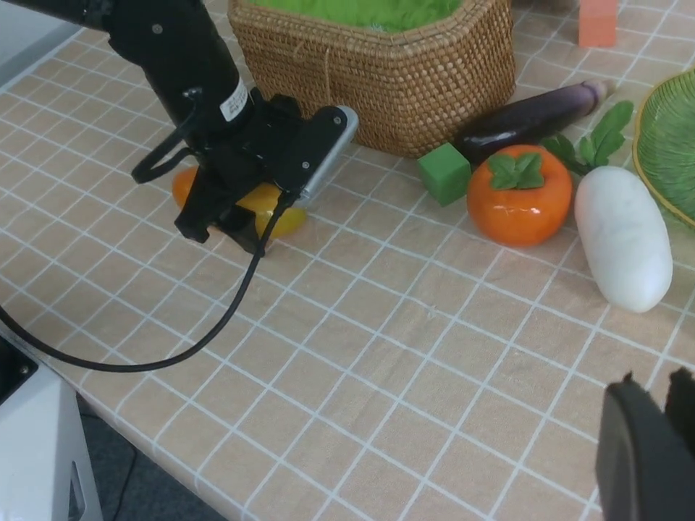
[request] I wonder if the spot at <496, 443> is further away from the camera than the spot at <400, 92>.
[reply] Nope
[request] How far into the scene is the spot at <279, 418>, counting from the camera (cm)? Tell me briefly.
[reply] I'd say 48.3 centimeters.
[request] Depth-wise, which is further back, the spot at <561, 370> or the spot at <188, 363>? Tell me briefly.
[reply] The spot at <188, 363> is deeper.
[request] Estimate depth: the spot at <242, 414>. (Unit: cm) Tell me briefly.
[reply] The spot at <242, 414> sits about 49.4 centimeters away.
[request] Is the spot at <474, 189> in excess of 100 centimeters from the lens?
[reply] Nope
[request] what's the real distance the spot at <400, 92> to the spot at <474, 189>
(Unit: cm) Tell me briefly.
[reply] That's roughly 10.9 centimeters.
